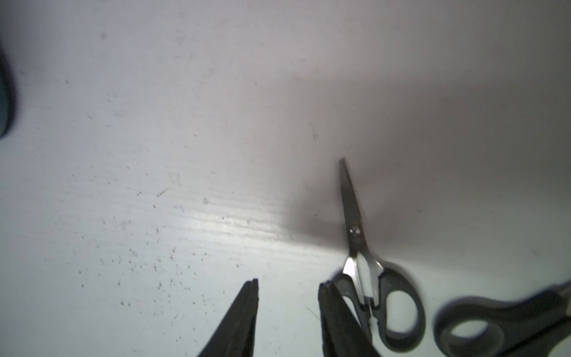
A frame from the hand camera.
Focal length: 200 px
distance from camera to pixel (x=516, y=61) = 9.3 centimetres
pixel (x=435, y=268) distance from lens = 11.6 centimetres
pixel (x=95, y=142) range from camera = 13.2 centimetres
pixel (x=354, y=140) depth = 11.0 centimetres
